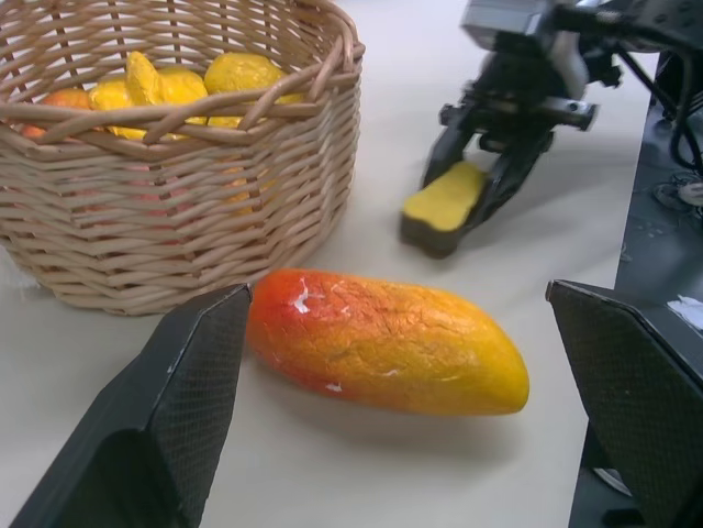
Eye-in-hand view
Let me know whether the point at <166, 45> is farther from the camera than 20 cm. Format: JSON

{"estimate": true}

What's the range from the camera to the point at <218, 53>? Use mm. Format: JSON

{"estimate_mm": 307}

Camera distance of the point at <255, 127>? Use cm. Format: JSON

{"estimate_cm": 15.6}

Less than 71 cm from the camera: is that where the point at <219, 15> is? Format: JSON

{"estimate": true}

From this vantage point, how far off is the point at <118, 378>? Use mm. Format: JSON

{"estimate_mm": 63}

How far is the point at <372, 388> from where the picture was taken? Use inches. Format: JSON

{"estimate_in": 6.1}

